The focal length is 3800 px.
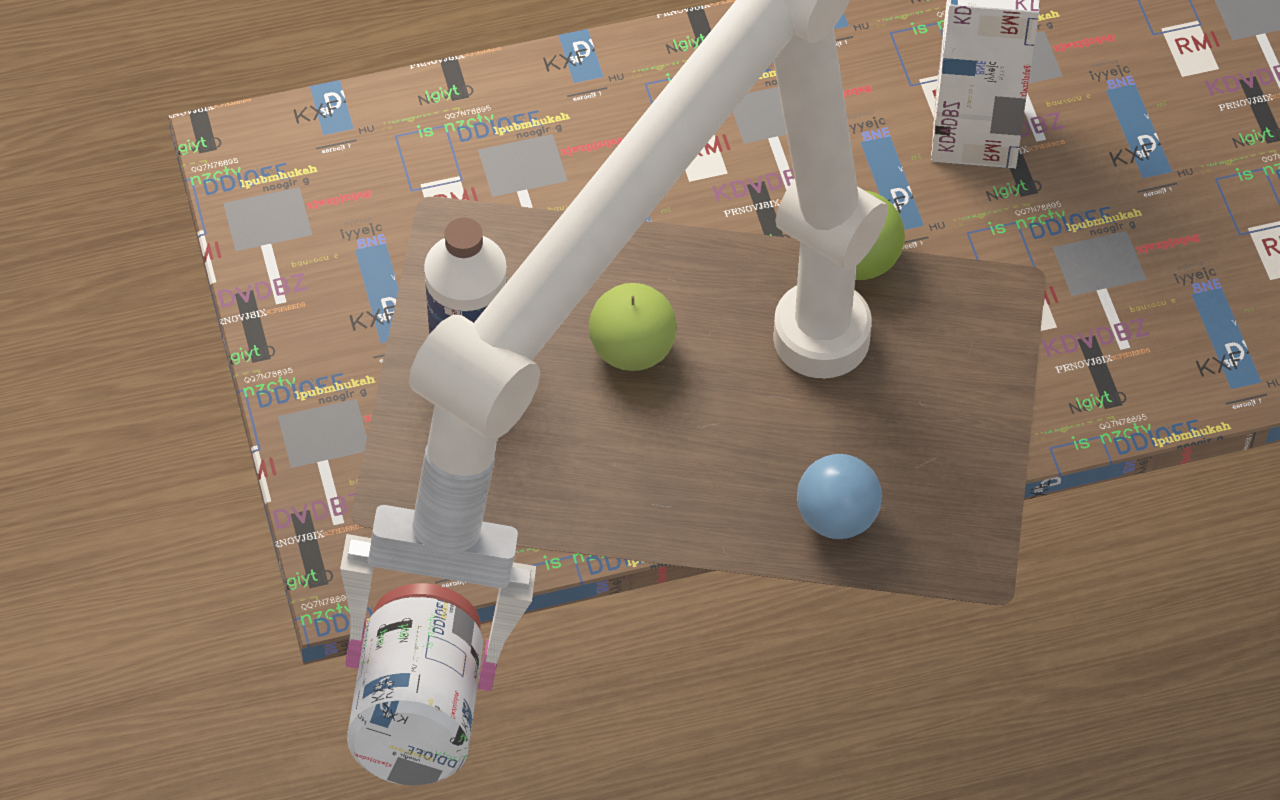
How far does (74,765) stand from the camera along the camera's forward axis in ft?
12.48

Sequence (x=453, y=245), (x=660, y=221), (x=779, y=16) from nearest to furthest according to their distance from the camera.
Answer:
(x=779, y=16) < (x=453, y=245) < (x=660, y=221)

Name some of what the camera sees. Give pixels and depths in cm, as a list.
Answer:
- jar [416,685]: 268.5 cm

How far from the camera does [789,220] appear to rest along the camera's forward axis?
116.19 inches

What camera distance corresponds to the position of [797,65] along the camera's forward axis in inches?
105.99

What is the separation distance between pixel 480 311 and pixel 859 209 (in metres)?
0.32

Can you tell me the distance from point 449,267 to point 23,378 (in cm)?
117.7

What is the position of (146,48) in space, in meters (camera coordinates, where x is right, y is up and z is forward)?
(-0.558, 0.397, 4.298)

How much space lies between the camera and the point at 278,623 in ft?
12.78

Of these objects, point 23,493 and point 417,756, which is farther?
point 23,493

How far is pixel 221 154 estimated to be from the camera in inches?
126.40

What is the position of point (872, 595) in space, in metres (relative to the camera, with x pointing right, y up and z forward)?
(0.239, -0.201, 3.916)

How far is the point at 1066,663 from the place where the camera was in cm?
387.4

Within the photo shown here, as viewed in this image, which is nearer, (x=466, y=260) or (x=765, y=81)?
(x=466, y=260)

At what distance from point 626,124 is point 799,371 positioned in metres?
0.29

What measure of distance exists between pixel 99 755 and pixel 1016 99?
4.091 feet

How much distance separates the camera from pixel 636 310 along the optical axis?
3047 millimetres

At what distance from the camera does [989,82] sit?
10.211 ft
